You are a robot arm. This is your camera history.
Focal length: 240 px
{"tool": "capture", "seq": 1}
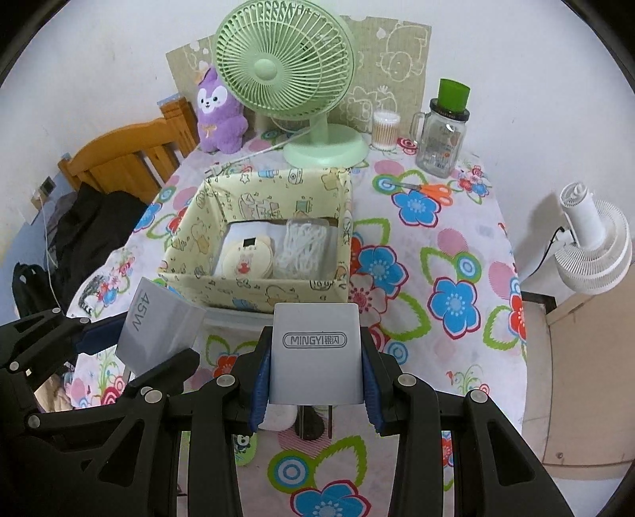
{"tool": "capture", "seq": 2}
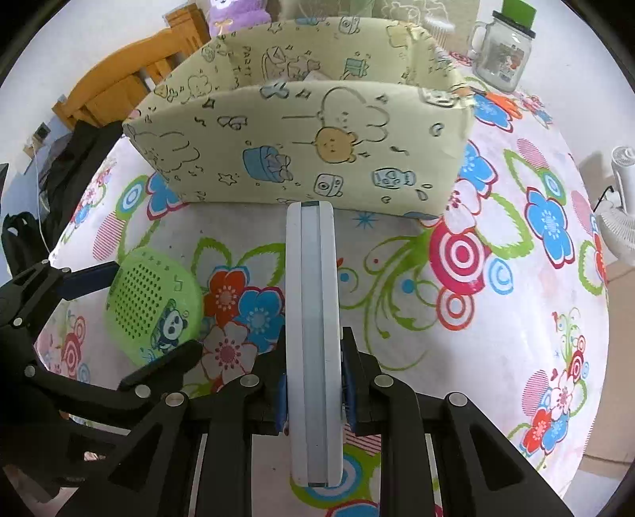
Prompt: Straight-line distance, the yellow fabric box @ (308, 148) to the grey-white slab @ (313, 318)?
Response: ~8.0 centimeters

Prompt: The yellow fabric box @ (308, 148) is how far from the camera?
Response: ~10.9 centimeters

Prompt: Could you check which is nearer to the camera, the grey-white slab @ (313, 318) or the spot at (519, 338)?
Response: The grey-white slab @ (313, 318)

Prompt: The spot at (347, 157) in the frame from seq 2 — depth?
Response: ~11.0 centimeters

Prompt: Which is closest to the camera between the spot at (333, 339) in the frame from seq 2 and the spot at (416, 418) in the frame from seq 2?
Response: The spot at (416, 418) in the frame from seq 2

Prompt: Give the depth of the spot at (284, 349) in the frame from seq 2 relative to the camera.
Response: ~9.5 centimeters

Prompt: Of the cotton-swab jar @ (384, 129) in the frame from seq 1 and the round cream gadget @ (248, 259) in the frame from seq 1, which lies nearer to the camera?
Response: The round cream gadget

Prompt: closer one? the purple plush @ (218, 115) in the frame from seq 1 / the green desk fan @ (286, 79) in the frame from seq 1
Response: The green desk fan

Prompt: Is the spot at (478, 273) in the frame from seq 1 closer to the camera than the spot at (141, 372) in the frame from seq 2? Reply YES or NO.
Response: NO

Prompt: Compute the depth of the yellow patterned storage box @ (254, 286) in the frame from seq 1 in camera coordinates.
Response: ~20.5 centimeters

